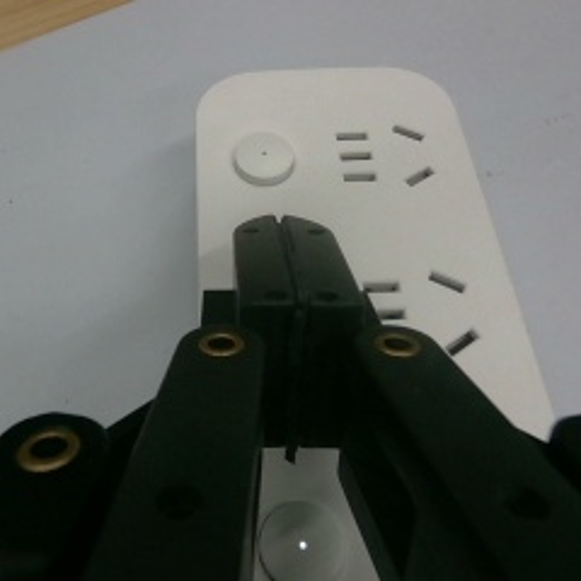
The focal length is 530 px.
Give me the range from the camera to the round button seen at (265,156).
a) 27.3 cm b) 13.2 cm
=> b
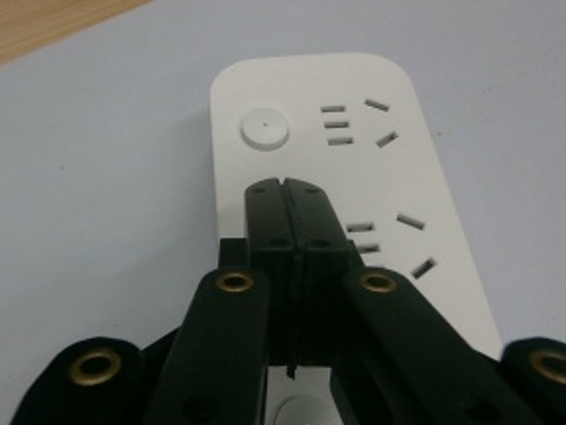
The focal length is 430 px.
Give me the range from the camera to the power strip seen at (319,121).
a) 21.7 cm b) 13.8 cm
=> b
